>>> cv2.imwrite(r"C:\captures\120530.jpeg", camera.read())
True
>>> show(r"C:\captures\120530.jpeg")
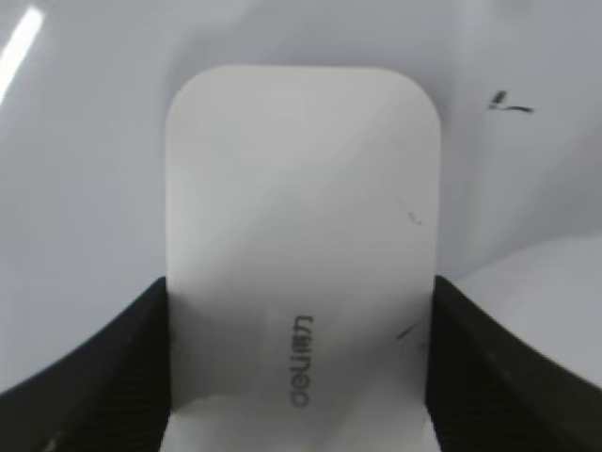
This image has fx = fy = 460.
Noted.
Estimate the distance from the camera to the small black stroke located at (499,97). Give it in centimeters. approximately 11.9 cm
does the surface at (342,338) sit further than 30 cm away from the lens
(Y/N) N
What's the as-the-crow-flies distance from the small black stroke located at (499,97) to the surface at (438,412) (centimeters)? approximately 7.8 cm
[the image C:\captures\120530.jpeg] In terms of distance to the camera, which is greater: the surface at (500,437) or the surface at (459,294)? the surface at (459,294)
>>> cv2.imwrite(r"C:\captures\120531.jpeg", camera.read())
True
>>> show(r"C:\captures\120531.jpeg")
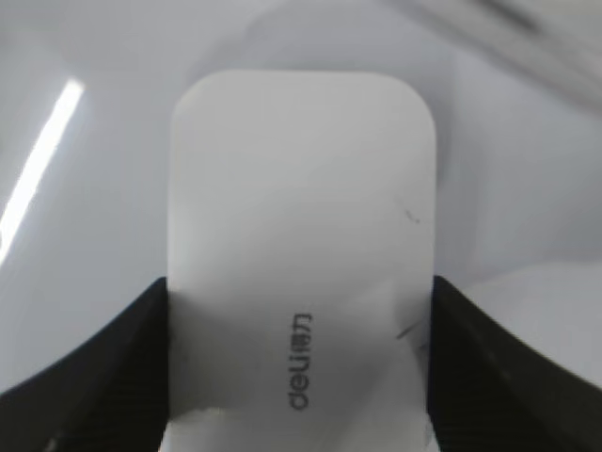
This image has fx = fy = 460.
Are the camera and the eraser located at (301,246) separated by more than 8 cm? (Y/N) Y
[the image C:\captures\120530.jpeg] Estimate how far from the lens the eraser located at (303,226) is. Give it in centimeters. approximately 10.3 cm
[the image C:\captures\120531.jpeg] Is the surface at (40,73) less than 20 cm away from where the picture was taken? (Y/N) Y
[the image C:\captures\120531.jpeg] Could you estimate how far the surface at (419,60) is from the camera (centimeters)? approximately 12.0 cm
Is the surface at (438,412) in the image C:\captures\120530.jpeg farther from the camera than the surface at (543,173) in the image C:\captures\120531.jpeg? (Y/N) N
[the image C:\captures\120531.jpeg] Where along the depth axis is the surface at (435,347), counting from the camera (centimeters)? approximately 10.2 cm
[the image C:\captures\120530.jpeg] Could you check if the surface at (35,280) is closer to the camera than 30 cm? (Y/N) Y
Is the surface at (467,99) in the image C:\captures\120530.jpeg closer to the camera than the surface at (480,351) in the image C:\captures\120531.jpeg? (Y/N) N
